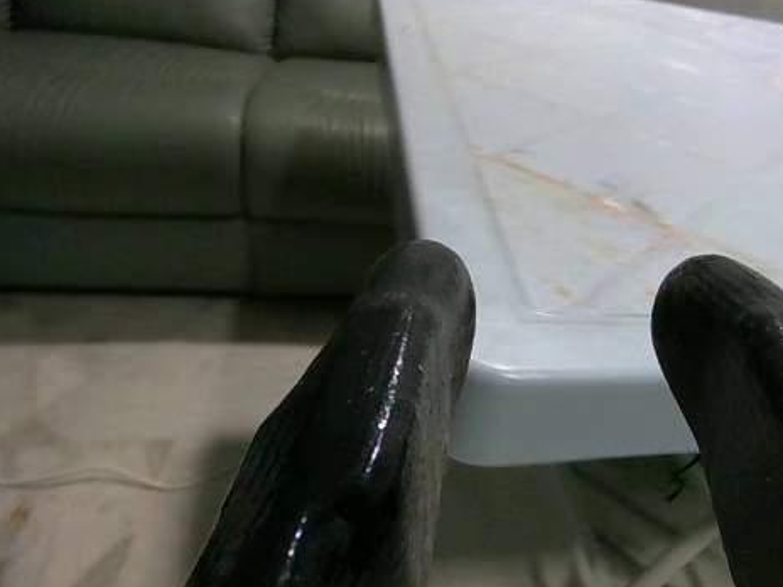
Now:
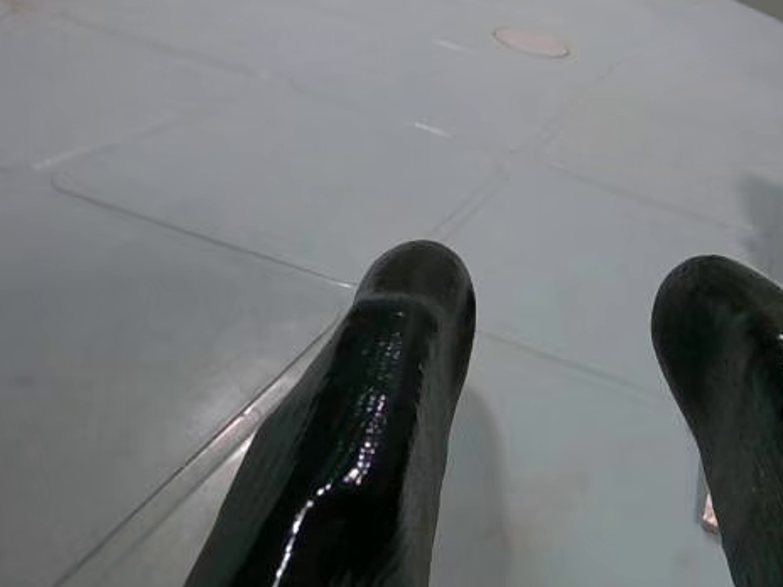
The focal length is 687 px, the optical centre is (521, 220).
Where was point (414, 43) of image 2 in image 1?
[723, 83]
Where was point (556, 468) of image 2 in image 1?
out of view
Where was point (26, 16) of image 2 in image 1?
[535, 57]
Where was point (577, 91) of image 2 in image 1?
out of view
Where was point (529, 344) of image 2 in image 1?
out of view
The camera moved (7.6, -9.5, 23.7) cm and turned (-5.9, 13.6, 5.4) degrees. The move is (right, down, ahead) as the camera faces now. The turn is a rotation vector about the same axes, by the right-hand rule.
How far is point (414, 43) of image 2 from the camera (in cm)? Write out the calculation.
Same point in image 1: (723, 83)
Lens distortion: small
With the camera's turn undone = (723, 83) rotated by (5.9, -13.6, -5.4) degrees = (541, 3)
Shift in x = 541 − 414 = 127 px
Pixels from centre = 541 − 521 = 20 px
Depth = (focal length × move right − pixels from centre × move ahead) ÷ shift = (687 × 7.6 − 20 × 23.7) ÷ 127 = (5221.2 − 474) ÷ 127 = 4747.2 ÷ 127 = 37.4 cm
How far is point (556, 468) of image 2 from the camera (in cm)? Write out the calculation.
Same point in image 1: out of view, so can't triangulate
Depth by eye ≈ 14.8 cm
